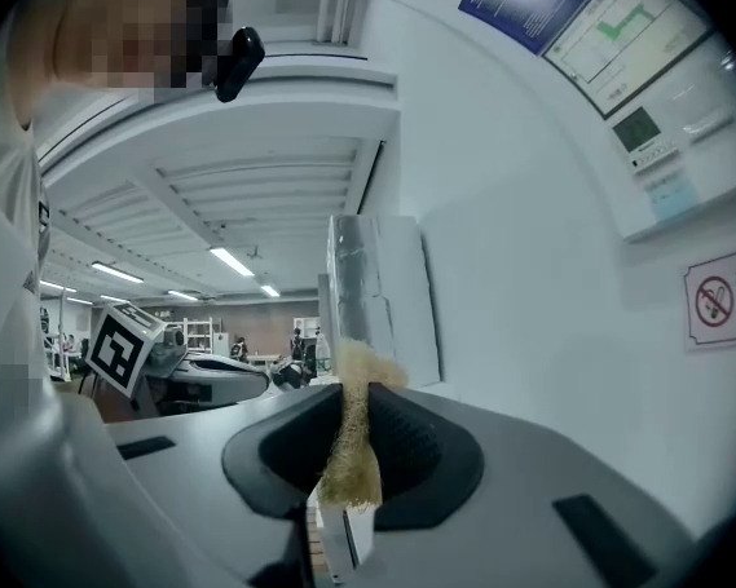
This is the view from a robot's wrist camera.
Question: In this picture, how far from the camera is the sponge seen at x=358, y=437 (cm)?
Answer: 9.8 centimeters

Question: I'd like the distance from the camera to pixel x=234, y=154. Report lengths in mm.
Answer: 1119 millimeters

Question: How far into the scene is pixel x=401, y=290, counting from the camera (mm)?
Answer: 696 millimeters

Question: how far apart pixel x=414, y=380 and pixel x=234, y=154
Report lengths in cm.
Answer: 188.6 centimeters

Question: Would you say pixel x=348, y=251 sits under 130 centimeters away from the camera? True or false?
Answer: true

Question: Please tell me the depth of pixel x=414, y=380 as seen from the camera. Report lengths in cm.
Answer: 64.9 centimeters

